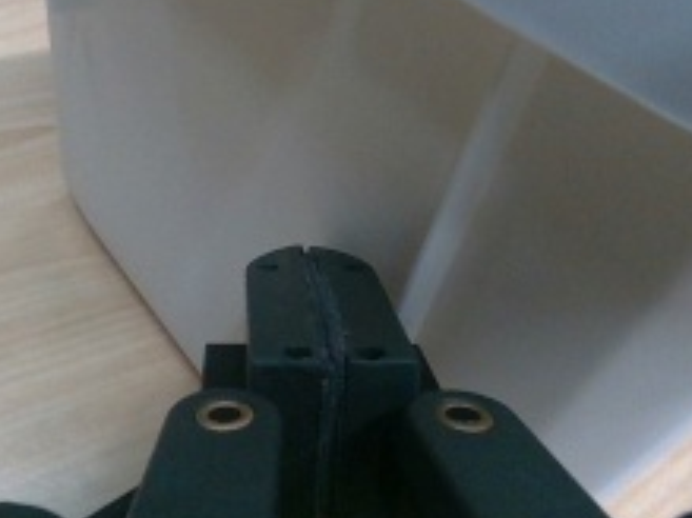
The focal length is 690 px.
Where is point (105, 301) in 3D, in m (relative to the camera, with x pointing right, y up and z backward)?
(-0.065, -0.011, -0.178)

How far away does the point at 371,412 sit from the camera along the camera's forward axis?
79 mm

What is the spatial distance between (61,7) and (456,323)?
12.4cm

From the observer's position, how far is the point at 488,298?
0.090 metres

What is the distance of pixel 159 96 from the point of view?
0.129 meters

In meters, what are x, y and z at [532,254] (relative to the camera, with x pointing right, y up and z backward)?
(0.021, 0.000, -0.084)

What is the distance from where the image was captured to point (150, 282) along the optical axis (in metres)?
0.171

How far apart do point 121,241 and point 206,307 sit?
39 mm

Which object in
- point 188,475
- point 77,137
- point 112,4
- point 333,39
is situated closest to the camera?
point 188,475

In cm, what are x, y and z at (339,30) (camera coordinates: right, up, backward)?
(-0.1, 2.8, -8.6)

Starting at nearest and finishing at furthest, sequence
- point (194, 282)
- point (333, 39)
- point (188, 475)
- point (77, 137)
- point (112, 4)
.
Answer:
1. point (188, 475)
2. point (333, 39)
3. point (112, 4)
4. point (194, 282)
5. point (77, 137)

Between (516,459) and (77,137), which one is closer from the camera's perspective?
(516,459)

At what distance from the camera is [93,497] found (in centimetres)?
13.9

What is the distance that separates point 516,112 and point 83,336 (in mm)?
129

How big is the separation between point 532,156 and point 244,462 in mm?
45

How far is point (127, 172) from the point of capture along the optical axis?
16.0 centimetres

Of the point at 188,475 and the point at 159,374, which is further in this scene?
the point at 159,374

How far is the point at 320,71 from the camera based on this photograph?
9.1 cm

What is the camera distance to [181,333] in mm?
167

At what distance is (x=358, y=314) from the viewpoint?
0.285 feet

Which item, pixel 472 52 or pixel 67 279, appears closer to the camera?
pixel 472 52

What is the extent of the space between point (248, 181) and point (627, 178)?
59 millimetres
